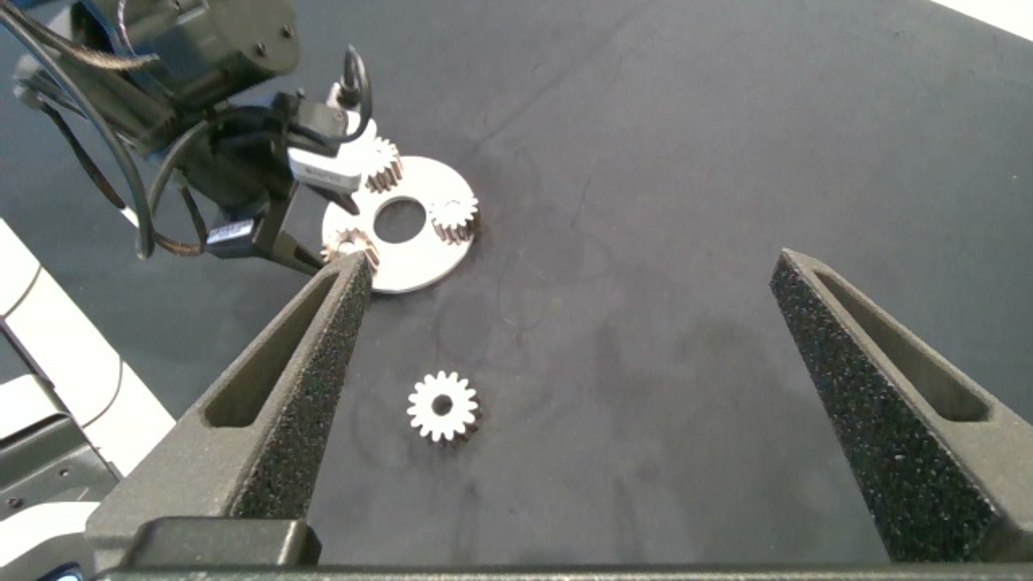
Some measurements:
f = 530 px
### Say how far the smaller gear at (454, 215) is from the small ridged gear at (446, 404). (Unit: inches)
Somewhere around 6.1 in.

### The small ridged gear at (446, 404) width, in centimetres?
Roughly 5.1 cm.

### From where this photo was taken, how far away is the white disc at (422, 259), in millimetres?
454 mm.

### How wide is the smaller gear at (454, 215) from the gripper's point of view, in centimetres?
Maybe 3.9 cm.

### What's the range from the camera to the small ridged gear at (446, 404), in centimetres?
The camera is 40.6 cm from the small ridged gear at (446, 404).

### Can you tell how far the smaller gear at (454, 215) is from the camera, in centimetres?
Around 43.9 cm.

